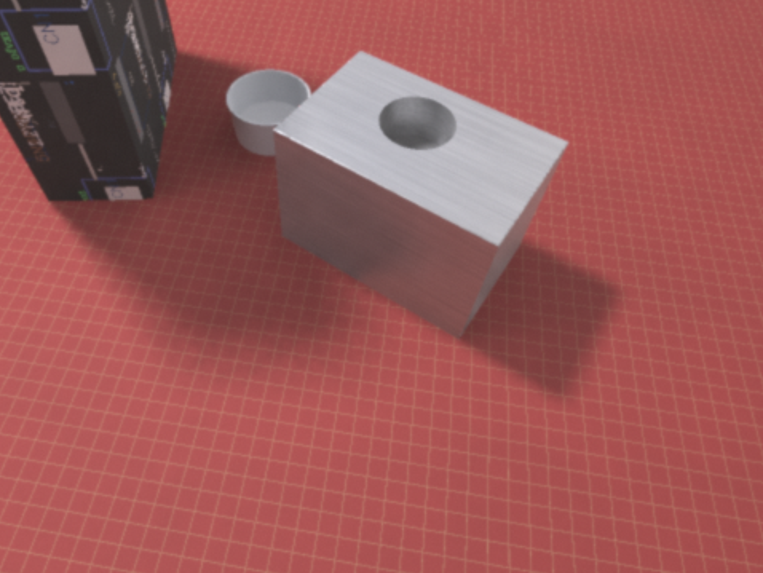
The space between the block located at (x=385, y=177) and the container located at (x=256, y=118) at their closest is 3.1 centimetres.
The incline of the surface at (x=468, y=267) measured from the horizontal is 90 deg.
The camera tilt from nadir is 33 deg.
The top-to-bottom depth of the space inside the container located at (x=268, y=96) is 2.1 centimetres.
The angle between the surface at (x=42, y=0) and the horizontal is 90 deg.
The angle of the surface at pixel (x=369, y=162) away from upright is 90 deg.
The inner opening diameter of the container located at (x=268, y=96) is 4.6 centimetres.
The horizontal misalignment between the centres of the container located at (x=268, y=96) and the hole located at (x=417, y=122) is 10.6 centimetres.
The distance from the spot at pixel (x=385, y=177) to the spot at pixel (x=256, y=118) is 15.0 centimetres.
